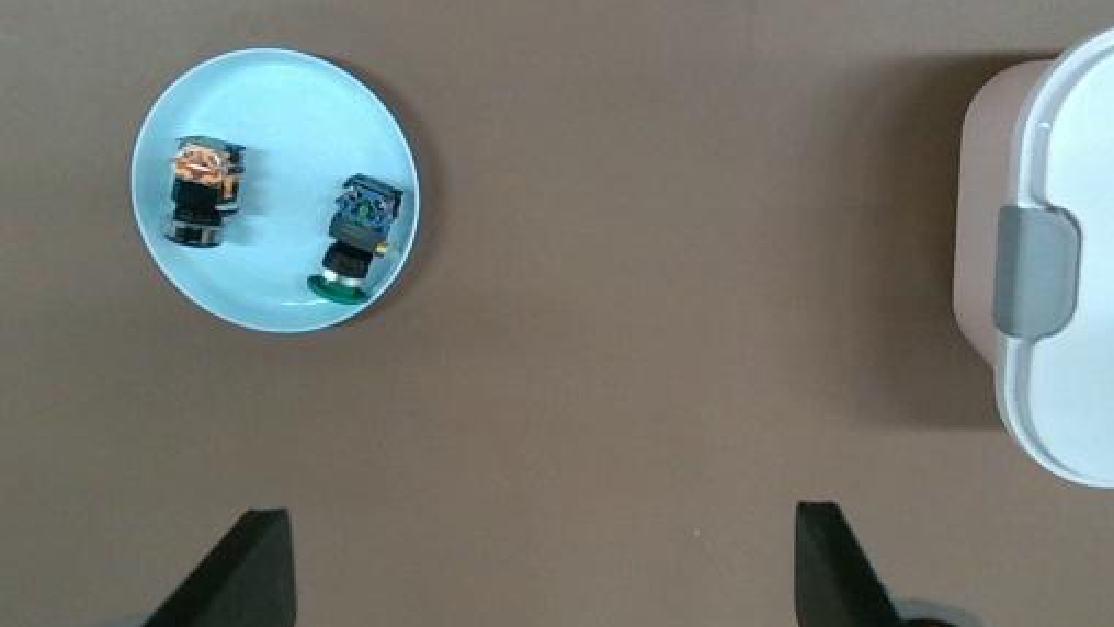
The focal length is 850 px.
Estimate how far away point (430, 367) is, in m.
0.58
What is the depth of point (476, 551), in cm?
60.4
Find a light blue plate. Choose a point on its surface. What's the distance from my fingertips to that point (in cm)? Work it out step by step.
Where the fingertips would meet: at (550, 521), depth: about 16.4 cm
Light blue plate: at (312, 126), depth: about 54.7 cm
Forward = object depth - fingertip depth = 54.7 - 16.4 = 38.3 cm
Right of the fingertips: about -17.7 cm
Down from the fingertips: about -11.0 cm
Distance = sqrt(forward^2 + right^2 + down^2) = sqrt(38.3^2 + (-17.7)^2 + (-11.0)^2) = 43.6 cm
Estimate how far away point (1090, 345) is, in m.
0.41
